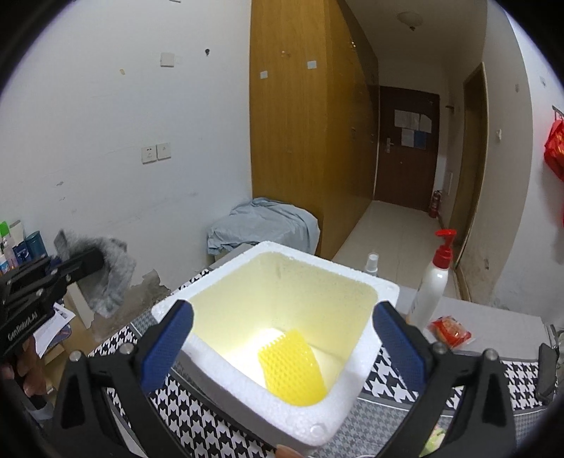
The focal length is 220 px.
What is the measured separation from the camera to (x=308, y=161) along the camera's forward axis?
1.319 metres

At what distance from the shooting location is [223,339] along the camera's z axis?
0.782 feet

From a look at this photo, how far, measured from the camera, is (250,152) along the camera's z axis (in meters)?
1.510

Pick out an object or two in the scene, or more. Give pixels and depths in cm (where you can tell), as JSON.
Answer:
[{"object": "red packet", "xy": [449, 331], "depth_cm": 27.0}, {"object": "white foam box", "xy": [247, 384], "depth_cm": 11.2}, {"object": "black-and-white houndstooth cloth", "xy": [197, 423]}, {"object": "wooden wardrobe", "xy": [293, 123], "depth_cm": 125.5}, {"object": "pale blue sheet", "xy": [264, 226], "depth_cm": 130.3}, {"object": "small spray bottle", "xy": [372, 264], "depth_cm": 31.3}]

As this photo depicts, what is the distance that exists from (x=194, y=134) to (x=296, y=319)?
3.834 ft

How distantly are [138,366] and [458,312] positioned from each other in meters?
0.521

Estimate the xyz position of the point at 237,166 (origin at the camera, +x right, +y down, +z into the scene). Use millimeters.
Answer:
(-318, -513, 1430)

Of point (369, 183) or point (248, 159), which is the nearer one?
point (248, 159)

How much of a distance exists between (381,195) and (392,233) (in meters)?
1.351

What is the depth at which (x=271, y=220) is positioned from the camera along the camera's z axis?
4.493ft

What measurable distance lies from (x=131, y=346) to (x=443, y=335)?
1.386ft

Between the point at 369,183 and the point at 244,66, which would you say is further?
the point at 369,183

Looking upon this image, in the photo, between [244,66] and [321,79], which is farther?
[244,66]

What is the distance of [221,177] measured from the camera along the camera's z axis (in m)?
1.332

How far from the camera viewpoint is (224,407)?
0.171 metres

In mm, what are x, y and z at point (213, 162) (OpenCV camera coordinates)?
(-431, -484, 1241)

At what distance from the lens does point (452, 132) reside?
2132 millimetres

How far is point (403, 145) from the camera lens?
2.906 metres
